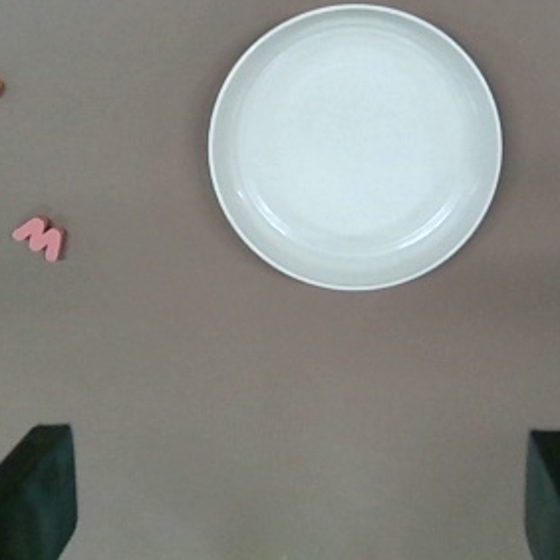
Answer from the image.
I'm curious how wide the plate located at (356, 140) is. Use inches. 7.8 in.
Can you tell how far the plate located at (356, 140) is from the camera, in inches? 21.3 in.
